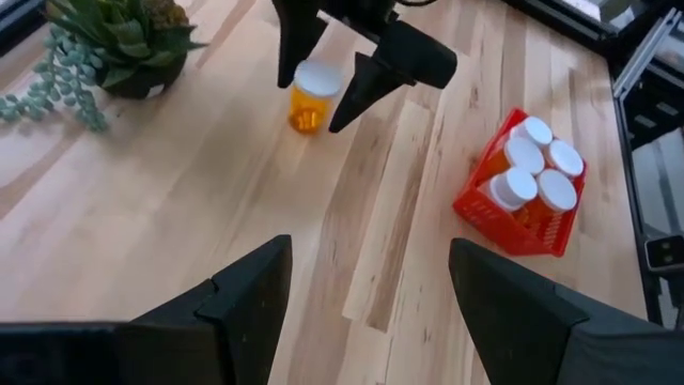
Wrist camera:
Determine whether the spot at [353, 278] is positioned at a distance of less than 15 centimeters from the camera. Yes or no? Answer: no
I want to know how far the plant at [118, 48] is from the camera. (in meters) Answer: approximately 0.254 meters
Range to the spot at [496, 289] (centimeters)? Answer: approximately 8.1 centimeters
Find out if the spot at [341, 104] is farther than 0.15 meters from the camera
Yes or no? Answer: yes
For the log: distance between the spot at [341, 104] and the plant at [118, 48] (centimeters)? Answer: approximately 17.1 centimeters
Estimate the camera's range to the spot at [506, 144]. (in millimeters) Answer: approximately 360 millimeters
